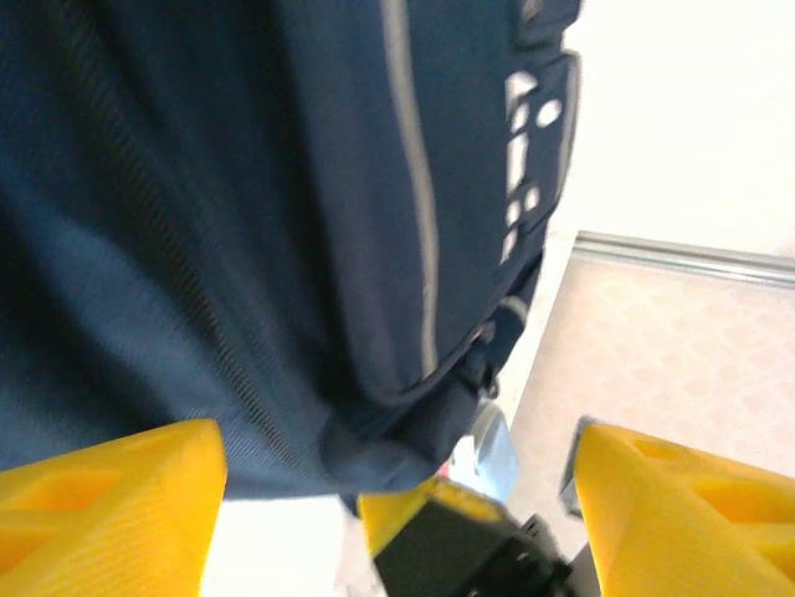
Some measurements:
### In the approach direction, what's the distance between the fingertips and the backpack @ 268,208?
60 millimetres in the pointing direction.

### pointing at the backpack @ 268,208: required horizontal and vertical move
37 millimetres left and 28 millimetres up should do it.

